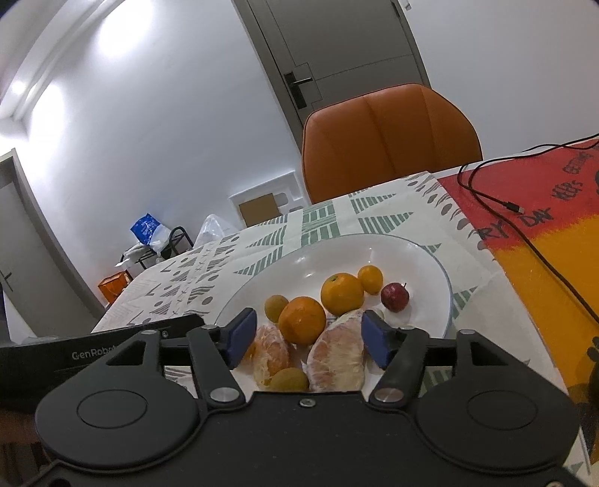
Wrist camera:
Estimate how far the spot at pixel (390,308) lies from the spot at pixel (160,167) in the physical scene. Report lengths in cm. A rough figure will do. 193 centimeters.
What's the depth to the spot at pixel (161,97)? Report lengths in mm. 1439 millimeters.
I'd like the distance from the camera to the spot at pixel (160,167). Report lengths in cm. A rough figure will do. 169 centimeters.
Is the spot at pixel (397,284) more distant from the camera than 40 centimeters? No.
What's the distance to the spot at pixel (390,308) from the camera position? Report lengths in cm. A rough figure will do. 22 centimeters.
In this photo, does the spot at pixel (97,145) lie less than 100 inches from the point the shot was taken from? Yes.
